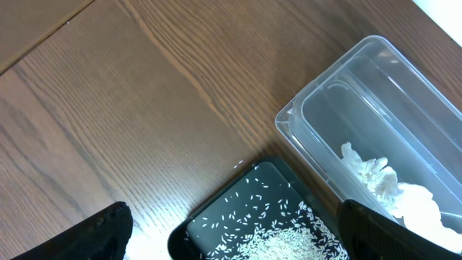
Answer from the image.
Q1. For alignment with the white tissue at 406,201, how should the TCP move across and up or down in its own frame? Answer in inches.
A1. 8.8 inches to the right / 5.5 inches down

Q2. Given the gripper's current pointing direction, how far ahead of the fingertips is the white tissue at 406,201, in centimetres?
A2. 15.8 centimetres

